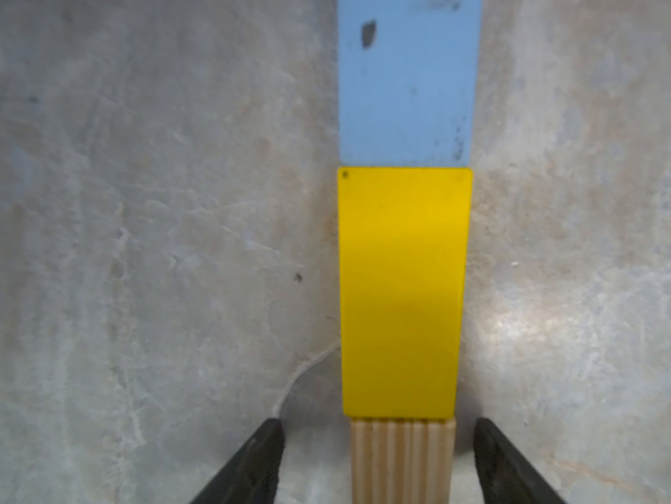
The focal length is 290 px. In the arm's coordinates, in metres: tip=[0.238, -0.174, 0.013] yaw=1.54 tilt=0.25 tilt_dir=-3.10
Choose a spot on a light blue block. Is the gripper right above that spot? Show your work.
Light blue block: pixel (406, 80)
Spot straight below the gripper: (379, 430)
Gap right in the picture ≈ 0.006 m
Gap up in the picture ≈ 0.092 m
Picture right, in the arm's axes = (cos(yaw), sin(yaw)) = (cos(1.54), sin(1.54)) = (0.031, 1.000)
Picture up, in the arm's axes = (-sin(yaw), cos(yaw)) = (-1.000, 0.031)
Move = gap right × picture right + gap up × picture up = 0.006 × (0.031, 1.000) + 0.092 × (-1.000, 0.031) = (-0.092, 0.009) m
Goal = tip + move = (0.238, -0.174) + (-0.092, 0.009) = (0.146, -0.165) m
Length of the move = √((-0.092)² + 0.009²) = 0.092 m
Lined up (within 0.02 m)? 0.092 ≥ 0.02, so no
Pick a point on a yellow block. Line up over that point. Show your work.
Yellow block: pixel (403, 208)
Spot straight below the gripper: (379, 430)
Gap right in the picture ≈ 0.006 m
Gap up in the picture ≈ 0.067 m
Picture right, in the arm's axes = (cos(yaw), sin(yaw)) = (cos(1.54), sin(1.54)) = (0.031, 1.000)
Picture up, in the arm's axes = (-sin(yaw), cos(yaw)) = (-1.000, 0.031)
Move = gap right × picture right + gap up × picture up = 0.006 × (0.031, 1.000) + 0.067 × (-1.000, 0.031) = (-0.067, 0.008) m
Goal = tip + move = (0.238, -0.174) + (-0.067, 0.008) = (0.171, -0.166) m
Length of the move = √((-0.067)² + 0.008²) = 0.067 m
Lined up before the move (within 0.02 m)? 0.067 ≥ 0.02, so no
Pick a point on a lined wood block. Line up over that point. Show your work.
Lined wood block: pixel (400, 452)
Spot straight below the gripper: (379, 430)
Gap right in the picture ≈ 0.007 m
Gap up in the picture ≈ 0.005 m, ignoring height (the point only appears below the landing spot because of the viewpoint)
Picture right, in the arm's axes = (cos(yaw), sin(yaw)) = (cos(1.54), sin(1.54)) = (0.031, 1.000)
Picture up, in the arm's axes = (-sin(yaw), cos(yaw)) = (-1.000, 0.031)
Move = gap right × picture right + gap up × picture up = 0.007 × (0.031, 1.000) + 0.005 × (-1.000, 0.031) = (-0.005, 0.007) m
Goal = tip + move = (0.238, -0.174) + (-0.005, 0.007) = (0.233, -0.167) m
Length of the move = √((-0.005)² + 0.007²) = 0.009 m
Lined up before the move (within 0.02 m)? 0.009 < 0.02, so yes
